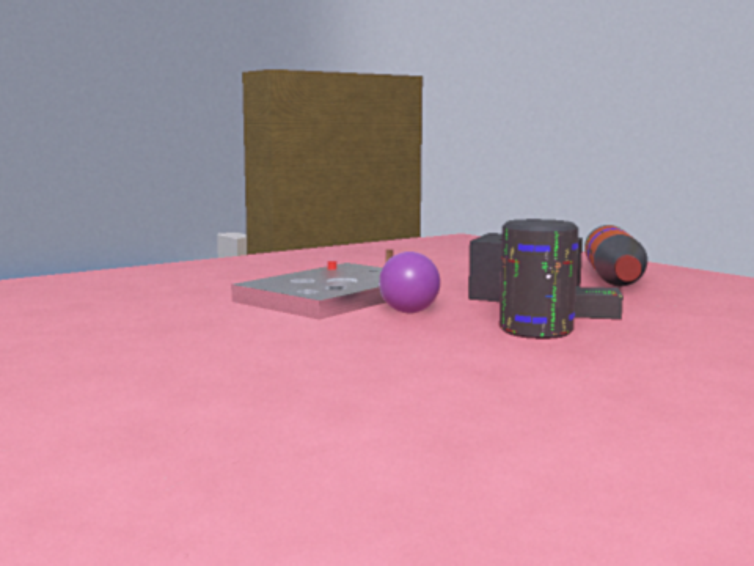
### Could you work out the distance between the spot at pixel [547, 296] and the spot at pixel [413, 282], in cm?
approximately 15.1 centimetres

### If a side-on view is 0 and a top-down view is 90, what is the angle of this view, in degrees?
approximately 11 deg

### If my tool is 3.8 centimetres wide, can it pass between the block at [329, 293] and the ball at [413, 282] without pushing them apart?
no

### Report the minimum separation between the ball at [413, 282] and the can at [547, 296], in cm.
approximately 7.8 centimetres

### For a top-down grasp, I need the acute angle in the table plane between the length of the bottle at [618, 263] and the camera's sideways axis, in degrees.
approximately 83 deg

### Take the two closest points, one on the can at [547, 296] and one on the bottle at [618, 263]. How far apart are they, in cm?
approximately 19.0 centimetres

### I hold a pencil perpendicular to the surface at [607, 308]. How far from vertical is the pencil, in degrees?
approximately 90 deg

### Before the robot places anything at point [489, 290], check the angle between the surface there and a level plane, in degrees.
approximately 90 deg

